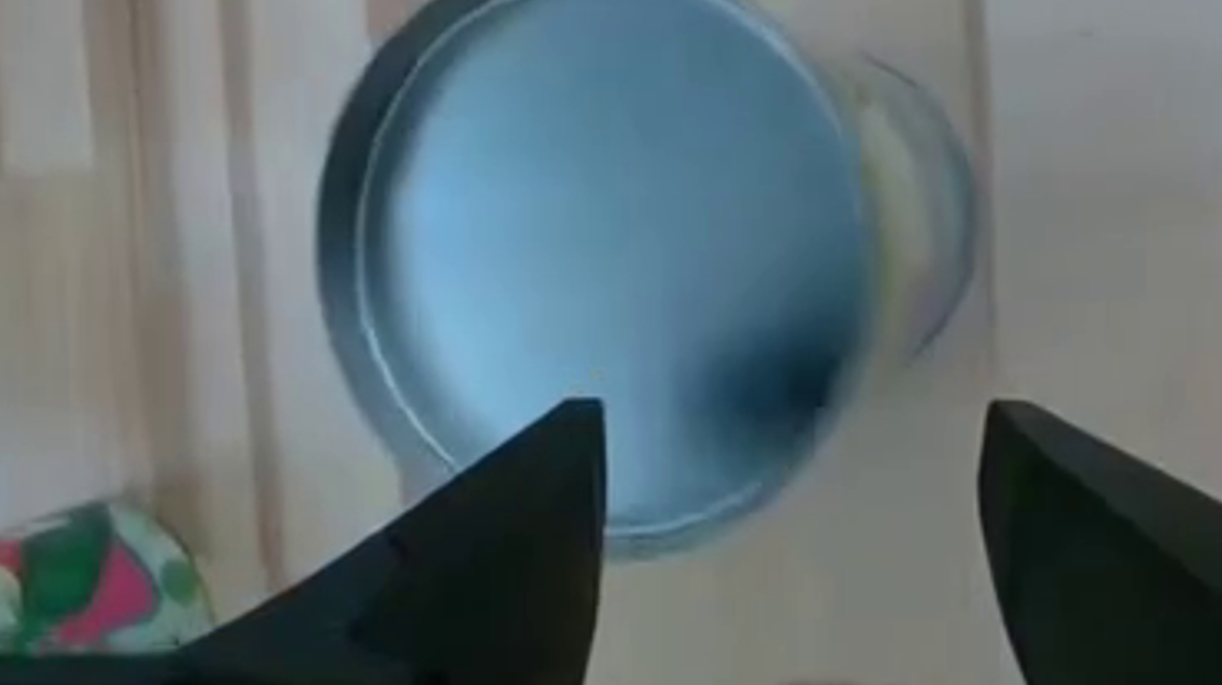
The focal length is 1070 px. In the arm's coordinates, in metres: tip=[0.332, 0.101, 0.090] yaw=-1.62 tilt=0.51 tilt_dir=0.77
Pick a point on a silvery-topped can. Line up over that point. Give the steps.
Silvery-topped can: at (614, 246)
Going straight down, the gripper lands at: (810, 448)
Error right in the image ≈ -0.021 m
Error up in the image ≈ 0.021 m
Image right, in the arm's axes = (cos(yaw), sin(yaw)) = (cos(-1.62), sin(-1.62)) = (-0.049, -0.999)
Image up, in the arm's axes = (-sin(yaw), cos(yaw)) = (0.999, -0.049)
Move = error right × image right + error up × image up = -0.021 × (-0.049, -0.999) + 0.021 × (0.999, -0.049) = (0.022, 0.020) m
Target = tip + move = (0.332, 0.101) + (0.022, 0.020) = (0.354, 0.121) m
Distance to move = √(0.022² + 0.020²) = 0.030 m
Lined up already (within 0.02 m)? 0.030 ≥ 0.02, so no
